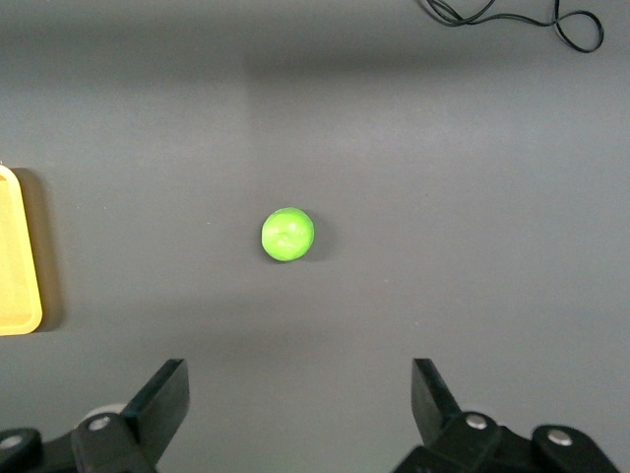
- What's the distance to the apple seen at <286, 234> from the camera position? Give it in millimeters.
- about 527 mm
- What's the depth to point <155, 214>? Give it in millimeters.
- about 597 mm
- How far does point <413, 456> lie from the point of view of this shot? Give it in millimeters.
- about 86 mm
- Where along the depth axis is point <46, 194>, counting from the camera? Give it in millimeters.
- about 596 mm
